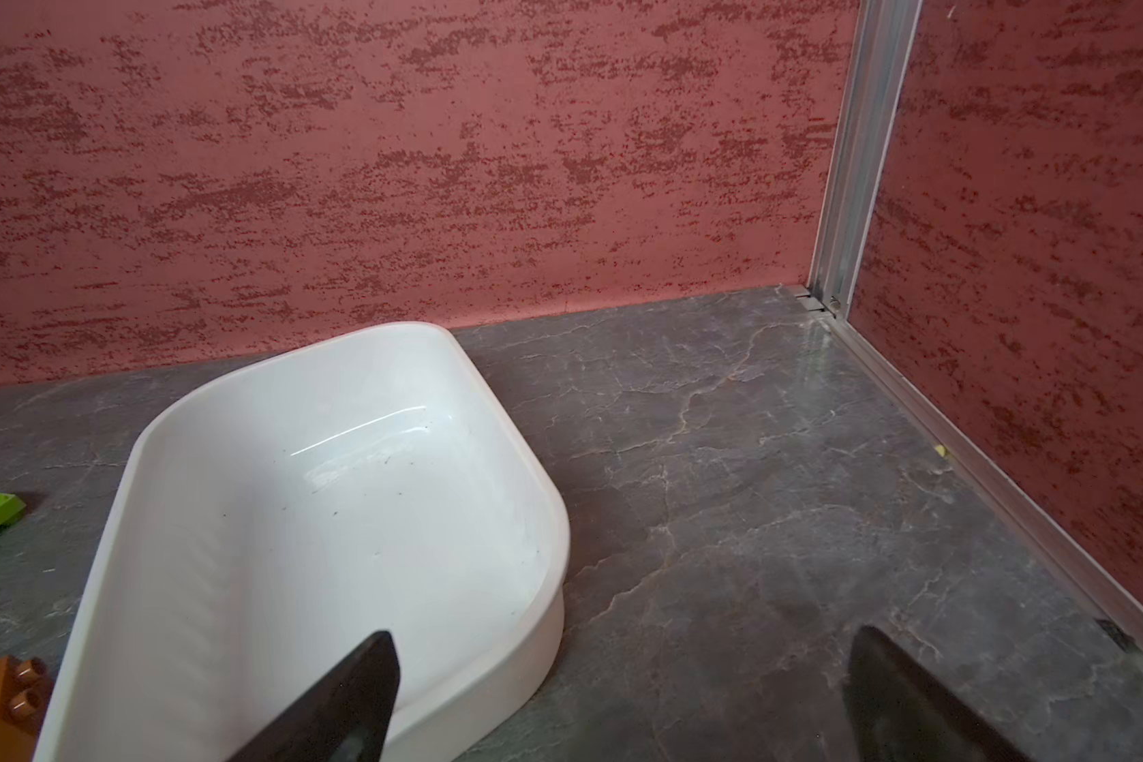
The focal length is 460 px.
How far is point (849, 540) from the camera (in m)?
0.235
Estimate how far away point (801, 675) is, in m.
0.190
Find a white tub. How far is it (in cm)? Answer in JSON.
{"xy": [339, 498], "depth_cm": 27.5}
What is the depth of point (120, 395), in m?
0.389
